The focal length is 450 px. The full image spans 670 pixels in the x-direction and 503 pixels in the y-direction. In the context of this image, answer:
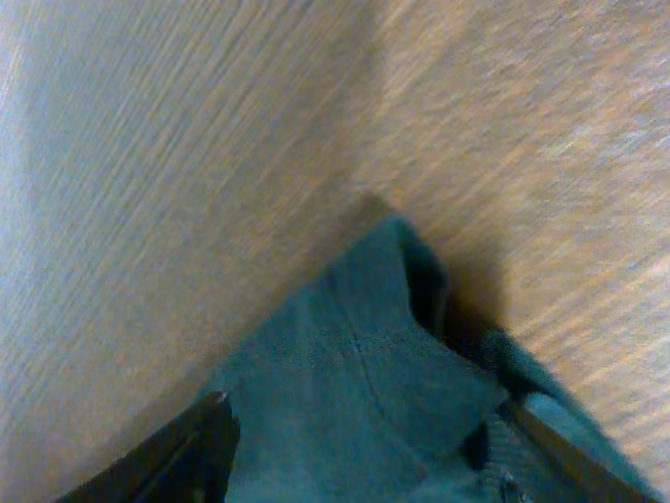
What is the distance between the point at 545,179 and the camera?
3.91 inches

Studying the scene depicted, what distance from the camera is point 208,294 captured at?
0.514 ft

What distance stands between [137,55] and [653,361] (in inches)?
7.04

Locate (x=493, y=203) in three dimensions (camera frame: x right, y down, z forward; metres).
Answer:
(0.038, -0.011, 0.106)

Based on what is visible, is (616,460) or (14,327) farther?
(14,327)

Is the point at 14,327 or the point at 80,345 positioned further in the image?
the point at 14,327

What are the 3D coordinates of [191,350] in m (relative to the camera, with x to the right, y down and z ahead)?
(-0.051, 0.035, 0.164)

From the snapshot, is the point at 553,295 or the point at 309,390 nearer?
the point at 553,295

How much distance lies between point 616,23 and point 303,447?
0.437ft

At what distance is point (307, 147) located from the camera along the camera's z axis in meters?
0.130

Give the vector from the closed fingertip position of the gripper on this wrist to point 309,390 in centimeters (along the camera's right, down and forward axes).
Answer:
(-1.2, 0.6, 3.7)

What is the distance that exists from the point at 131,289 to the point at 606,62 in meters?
0.169

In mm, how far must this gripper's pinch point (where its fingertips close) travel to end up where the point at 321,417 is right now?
38

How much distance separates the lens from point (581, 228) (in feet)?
0.317

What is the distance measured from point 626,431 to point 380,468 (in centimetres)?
6.0

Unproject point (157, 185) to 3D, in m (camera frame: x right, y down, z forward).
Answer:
(-0.063, -0.024, 0.163)

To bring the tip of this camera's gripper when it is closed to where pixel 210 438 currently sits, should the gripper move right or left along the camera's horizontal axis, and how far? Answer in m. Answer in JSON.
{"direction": "left", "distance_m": 0.027}

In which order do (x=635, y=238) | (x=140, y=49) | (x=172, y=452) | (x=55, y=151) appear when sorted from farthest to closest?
(x=55, y=151) → (x=140, y=49) → (x=635, y=238) → (x=172, y=452)

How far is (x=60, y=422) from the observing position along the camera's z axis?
0.215m

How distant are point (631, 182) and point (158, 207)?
145mm

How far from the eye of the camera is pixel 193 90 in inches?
5.88

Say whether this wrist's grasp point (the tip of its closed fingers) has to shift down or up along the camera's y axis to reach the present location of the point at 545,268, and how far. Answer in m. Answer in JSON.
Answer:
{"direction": "up", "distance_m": 0.031}

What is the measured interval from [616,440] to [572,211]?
0.052 m

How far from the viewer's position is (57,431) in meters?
0.217

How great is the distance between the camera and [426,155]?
0.113m

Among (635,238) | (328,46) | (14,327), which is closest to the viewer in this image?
(635,238)

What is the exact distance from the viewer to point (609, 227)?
0.094 meters
